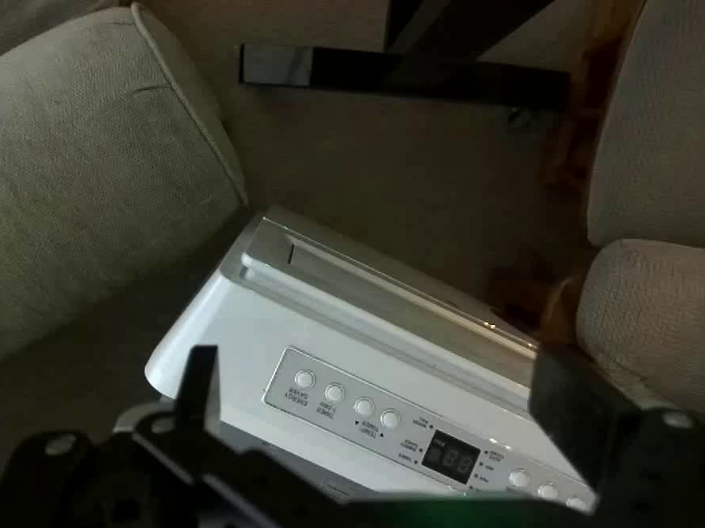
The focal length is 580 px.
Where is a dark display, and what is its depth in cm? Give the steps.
Pixel: (450, 456)
Edge pixels: (428, 446), (473, 467)
Apparent span = sqrt((473 - 428)^2 + (467 - 446)^2) = 50 px
Actual span: about 3.9 cm
Distance from the camera = focal length * actual span / apparent span = 580 * 3.9 / 50 = 45.2 cm
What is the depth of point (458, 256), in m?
1.213
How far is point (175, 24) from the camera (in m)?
1.150
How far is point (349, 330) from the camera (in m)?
0.455
